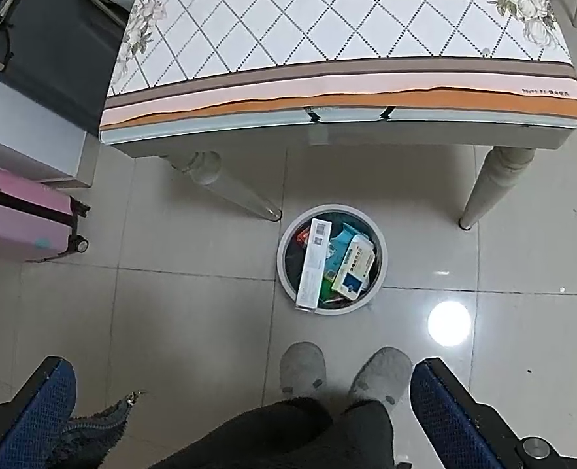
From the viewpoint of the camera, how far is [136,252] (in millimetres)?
1313

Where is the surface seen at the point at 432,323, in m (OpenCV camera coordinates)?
(0.396, 0.237, 1.034)

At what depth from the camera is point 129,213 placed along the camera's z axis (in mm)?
1356

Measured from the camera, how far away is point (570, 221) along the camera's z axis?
976 millimetres

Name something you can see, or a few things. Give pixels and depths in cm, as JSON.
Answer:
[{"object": "pink case", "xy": [13, 223], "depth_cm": 105.5}]

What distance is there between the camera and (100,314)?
1301 millimetres

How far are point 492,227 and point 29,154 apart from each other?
1.475 metres

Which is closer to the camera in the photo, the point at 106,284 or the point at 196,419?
the point at 196,419

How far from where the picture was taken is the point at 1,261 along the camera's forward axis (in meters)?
1.502

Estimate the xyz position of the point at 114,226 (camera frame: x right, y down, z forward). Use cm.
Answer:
(-62.7, -3.1, 136.2)

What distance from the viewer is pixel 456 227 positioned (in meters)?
1.068

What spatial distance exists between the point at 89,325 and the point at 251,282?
639 millimetres

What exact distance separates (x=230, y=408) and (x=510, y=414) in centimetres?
82.0

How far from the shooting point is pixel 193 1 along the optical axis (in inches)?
22.03

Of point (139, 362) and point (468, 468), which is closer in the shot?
point (468, 468)

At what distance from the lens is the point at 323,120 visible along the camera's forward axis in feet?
1.525

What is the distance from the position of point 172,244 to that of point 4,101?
75.0cm
